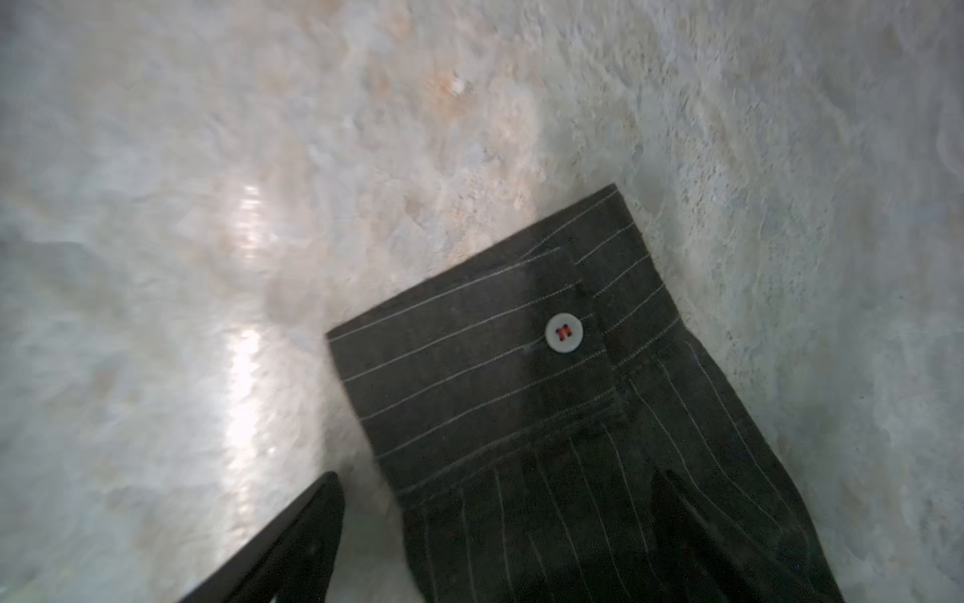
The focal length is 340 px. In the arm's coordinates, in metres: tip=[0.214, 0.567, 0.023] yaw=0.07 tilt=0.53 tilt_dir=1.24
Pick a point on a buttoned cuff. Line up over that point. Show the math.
Buttoned cuff: at (470, 376)
Going straight down, the gripper lands at: (480, 473)
Offset right in the picture ≈ -0.003 m
Offset up in the picture ≈ 0.028 m
Picture right, in the arm's axes = (cos(yaw), sin(yaw)) = (cos(0.07), sin(0.07)) = (0.998, 0.070)
Picture up, in the arm's axes = (-sin(yaw), cos(yaw)) = (-0.070, 0.998)
Move = offset right × picture right + offset up × picture up = -0.003 × (0.998, 0.070) + 0.028 × (-0.070, 0.998) = (-0.005, 0.028) m
New position = tip + move = (0.214, 0.567) + (-0.005, 0.028) = (0.209, 0.595) m
Distance to move = √((-0.005)² + 0.028²) = 0.028 m
Already lined up (within 0.02 m)? 0.028 ≥ 0.02, so no
